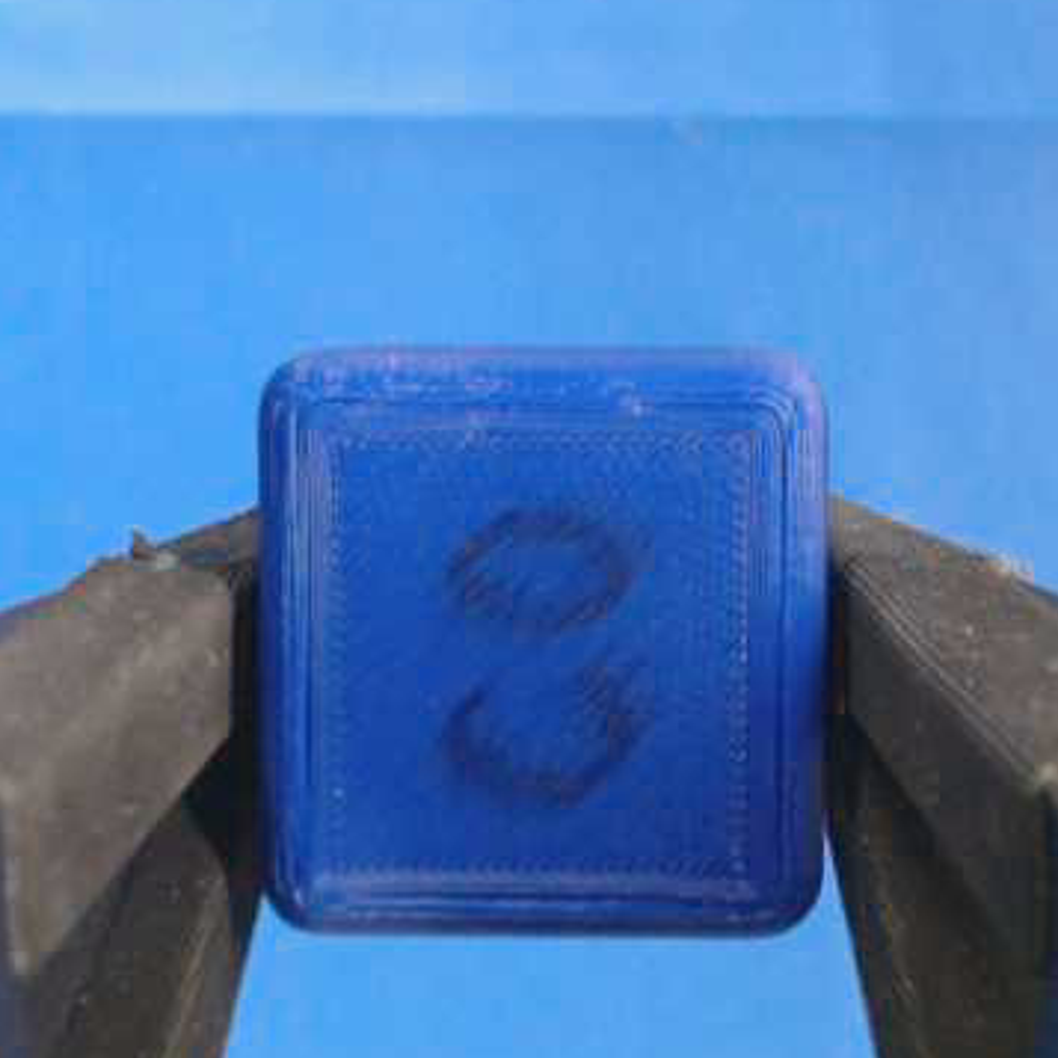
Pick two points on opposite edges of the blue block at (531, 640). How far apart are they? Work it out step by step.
Actual size: about 3.8 cm
Edges: (258, 638), (824, 643)
Apparent size = sqrt((824 - 258)^2 + (643 - 638)^2) = 566 px
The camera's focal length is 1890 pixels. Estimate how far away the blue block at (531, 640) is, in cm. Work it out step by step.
Distance = focal length * actual size / apparent size = 1890 * 3.8 / 566 = 12.7 cm
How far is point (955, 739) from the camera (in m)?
0.109
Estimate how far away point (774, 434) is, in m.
0.125
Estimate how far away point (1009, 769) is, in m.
0.100
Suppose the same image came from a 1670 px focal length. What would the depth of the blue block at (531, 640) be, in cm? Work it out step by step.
Distance = focal length * actual size / apparent size = 1670 * 3.8 / 566 = 11.2 cm
